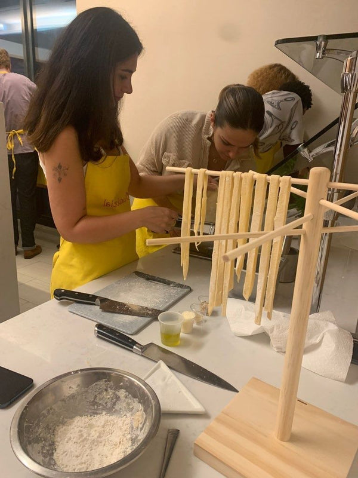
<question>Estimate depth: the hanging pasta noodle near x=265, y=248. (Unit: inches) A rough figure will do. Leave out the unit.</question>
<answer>31</answer>
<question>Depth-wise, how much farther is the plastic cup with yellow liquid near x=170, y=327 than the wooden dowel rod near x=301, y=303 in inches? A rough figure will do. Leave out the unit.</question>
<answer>10</answer>
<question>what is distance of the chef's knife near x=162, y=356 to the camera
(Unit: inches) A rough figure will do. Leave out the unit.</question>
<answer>38</answer>
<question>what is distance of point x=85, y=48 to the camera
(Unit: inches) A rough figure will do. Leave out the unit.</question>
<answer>46</answer>
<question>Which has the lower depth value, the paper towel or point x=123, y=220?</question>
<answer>paper towel</answer>
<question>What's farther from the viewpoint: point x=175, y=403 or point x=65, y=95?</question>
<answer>point x=65, y=95</answer>
